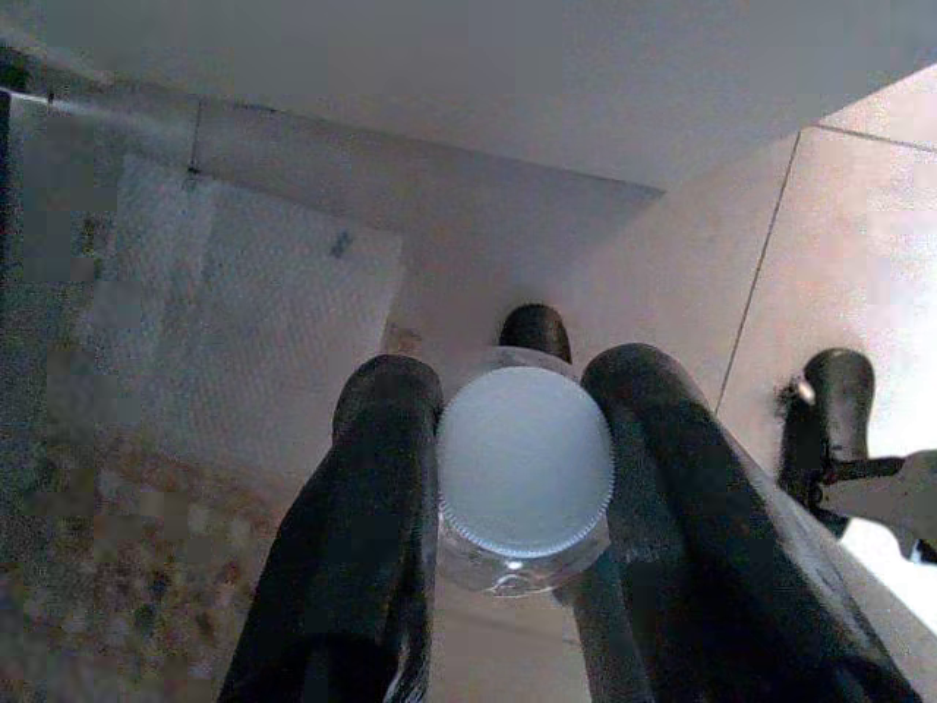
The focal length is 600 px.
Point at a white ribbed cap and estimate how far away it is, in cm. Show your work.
Position in the image: (524, 445)
Edges: (525, 368), (525, 557)
Size in the image = 557 - 368 = 189 px
Physical size ≈ 2.8 cm
Distance from the camera = focal length * physical size / size in the image = 600 * 2.8 / 189 = 8.9 cm
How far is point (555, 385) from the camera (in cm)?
9.3
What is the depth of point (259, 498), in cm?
65.6
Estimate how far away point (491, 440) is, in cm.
8.8
